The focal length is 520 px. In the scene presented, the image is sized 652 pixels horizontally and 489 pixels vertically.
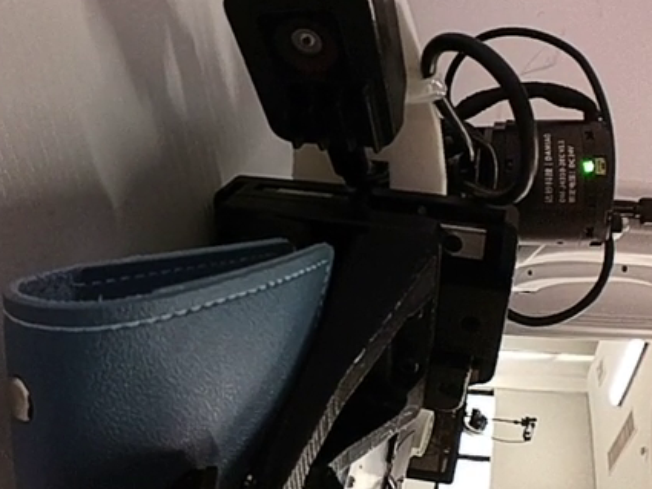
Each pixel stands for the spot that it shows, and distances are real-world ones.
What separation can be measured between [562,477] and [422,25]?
17.364 ft

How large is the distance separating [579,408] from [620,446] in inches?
41.64

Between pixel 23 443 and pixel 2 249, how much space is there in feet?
0.136

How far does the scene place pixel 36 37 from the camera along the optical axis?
0.302ft

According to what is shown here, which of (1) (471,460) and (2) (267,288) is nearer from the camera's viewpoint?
(2) (267,288)

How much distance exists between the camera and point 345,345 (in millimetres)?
119

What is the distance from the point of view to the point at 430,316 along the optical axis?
0.475 ft

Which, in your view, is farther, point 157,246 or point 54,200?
point 157,246

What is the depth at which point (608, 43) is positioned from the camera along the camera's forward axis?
57.3 cm

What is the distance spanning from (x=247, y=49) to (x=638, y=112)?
2.215ft

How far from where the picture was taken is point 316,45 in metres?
0.113

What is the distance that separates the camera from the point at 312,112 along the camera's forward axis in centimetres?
13.0

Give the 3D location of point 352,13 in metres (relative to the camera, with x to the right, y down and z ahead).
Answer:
(0.006, -0.049, 0.104)

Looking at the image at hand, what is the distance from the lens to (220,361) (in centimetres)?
9.0

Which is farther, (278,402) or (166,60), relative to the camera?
(166,60)

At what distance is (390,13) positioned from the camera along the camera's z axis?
113 mm

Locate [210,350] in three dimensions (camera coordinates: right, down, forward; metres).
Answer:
(-0.019, 0.018, 0.087)

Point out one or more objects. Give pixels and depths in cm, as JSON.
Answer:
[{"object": "card holder", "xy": [152, 370], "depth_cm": 7.7}]
